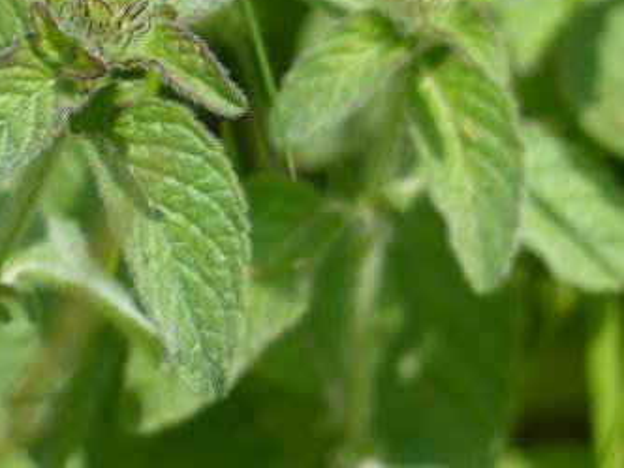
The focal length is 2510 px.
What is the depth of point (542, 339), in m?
0.43
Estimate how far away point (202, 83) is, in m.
0.29
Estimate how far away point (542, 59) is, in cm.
41.7
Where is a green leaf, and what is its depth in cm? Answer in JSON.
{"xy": [177, 235], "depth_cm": 29.0}
